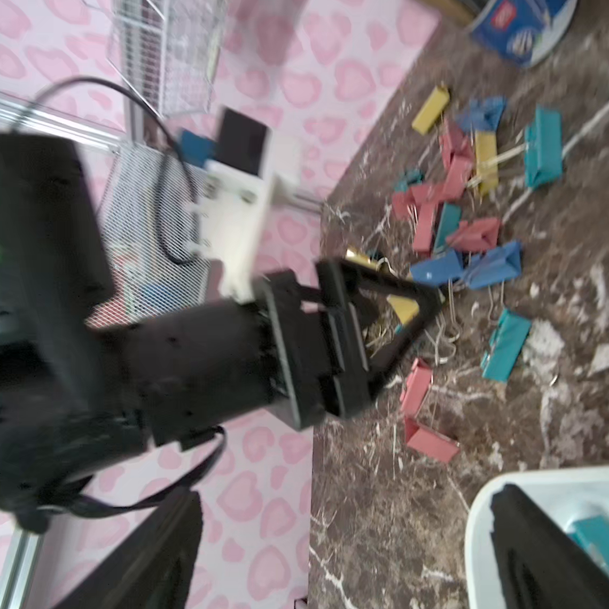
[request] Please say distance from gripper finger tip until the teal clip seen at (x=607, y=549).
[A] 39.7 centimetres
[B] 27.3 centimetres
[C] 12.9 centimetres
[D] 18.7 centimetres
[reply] [D]
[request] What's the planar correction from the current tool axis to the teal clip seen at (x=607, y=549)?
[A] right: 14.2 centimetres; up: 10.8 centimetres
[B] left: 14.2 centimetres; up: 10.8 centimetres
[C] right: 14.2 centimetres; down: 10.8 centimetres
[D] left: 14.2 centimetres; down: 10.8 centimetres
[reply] [C]
